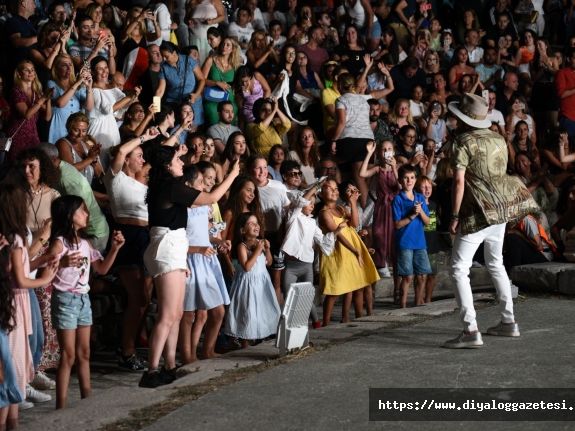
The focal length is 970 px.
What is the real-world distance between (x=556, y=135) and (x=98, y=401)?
31.9ft

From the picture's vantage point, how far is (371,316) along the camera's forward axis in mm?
8631

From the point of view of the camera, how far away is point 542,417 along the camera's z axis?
500 centimetres

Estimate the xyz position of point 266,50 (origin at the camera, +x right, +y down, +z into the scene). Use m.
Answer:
(-0.29, -2.28, 13.38)

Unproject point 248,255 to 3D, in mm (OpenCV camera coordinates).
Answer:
(-331, 340, 8221)

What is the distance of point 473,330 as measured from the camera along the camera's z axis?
22.4 ft

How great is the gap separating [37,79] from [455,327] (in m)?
5.09

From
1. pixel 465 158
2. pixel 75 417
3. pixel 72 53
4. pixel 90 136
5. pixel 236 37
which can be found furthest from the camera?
pixel 236 37

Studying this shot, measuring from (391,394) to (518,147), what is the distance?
9.51 meters

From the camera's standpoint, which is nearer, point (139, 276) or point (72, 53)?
point (139, 276)

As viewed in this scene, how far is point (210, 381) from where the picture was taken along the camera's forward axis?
6107mm

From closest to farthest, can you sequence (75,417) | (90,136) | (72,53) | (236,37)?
(75,417)
(90,136)
(72,53)
(236,37)

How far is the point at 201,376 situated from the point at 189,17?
26.5 feet

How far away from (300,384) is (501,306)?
207 cm

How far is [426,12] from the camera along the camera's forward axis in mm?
15977

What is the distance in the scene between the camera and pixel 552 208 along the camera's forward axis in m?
13.7

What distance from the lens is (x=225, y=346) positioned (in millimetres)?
8723

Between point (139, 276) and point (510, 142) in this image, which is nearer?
point (139, 276)

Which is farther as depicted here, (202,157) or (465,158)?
(202,157)

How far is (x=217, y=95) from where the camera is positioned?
39.9ft

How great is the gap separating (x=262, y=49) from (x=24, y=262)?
819cm

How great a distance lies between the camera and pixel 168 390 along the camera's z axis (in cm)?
590

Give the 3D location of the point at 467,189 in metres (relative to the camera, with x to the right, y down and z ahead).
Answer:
(1.33, -0.19, 7.20)
